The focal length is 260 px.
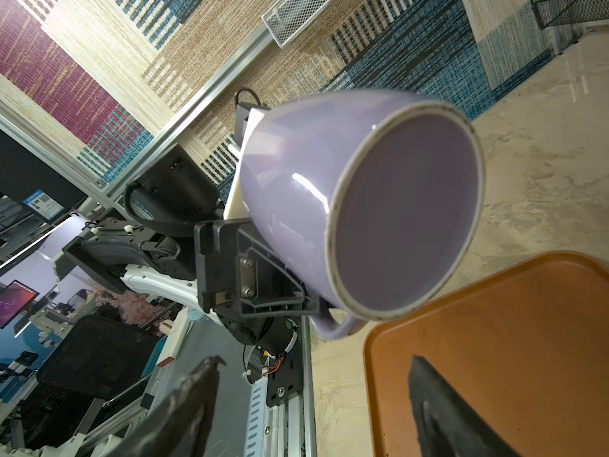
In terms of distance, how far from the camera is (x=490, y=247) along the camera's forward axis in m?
0.34

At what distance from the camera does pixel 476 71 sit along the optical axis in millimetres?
561

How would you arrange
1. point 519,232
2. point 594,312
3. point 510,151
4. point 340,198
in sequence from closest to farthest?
point 340,198 < point 594,312 < point 519,232 < point 510,151

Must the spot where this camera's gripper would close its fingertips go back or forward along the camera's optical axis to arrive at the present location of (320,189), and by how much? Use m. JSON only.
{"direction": "back", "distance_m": 0.020}

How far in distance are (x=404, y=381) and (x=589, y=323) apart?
18.3 centimetres

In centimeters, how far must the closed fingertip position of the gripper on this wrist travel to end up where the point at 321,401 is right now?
32.4

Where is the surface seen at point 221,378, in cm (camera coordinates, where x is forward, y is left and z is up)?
(55.1, 17.3, -29.5)

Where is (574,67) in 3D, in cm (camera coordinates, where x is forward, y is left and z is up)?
(43.6, -48.3, 27.0)

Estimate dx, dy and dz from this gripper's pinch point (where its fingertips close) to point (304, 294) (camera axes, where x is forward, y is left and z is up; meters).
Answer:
(0.059, 0.002, 0.012)

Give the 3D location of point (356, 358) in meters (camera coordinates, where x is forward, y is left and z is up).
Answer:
(0.368, -0.076, -0.175)

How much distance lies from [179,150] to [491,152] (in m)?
0.49

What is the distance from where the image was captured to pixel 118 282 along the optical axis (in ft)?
1.41

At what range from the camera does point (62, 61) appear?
528 mm

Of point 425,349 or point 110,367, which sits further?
point 110,367

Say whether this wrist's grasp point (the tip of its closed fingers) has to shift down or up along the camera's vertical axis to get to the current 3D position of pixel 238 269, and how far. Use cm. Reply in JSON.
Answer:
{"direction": "up", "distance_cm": 2.1}

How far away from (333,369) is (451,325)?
0.587 feet

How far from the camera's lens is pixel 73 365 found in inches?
55.78

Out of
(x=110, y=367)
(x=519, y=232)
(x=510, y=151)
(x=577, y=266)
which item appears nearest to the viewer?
(x=577, y=266)

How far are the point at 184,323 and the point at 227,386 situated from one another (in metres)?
0.37

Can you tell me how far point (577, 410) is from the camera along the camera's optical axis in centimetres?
19.9

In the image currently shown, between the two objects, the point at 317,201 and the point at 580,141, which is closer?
the point at 317,201

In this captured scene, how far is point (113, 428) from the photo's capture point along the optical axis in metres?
0.71

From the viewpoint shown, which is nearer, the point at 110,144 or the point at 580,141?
the point at 580,141

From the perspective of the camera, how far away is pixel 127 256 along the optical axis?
1.175ft

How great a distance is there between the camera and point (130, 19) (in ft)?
1.64

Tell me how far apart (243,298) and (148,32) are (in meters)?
0.58

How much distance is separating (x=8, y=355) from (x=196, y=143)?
10.954 ft
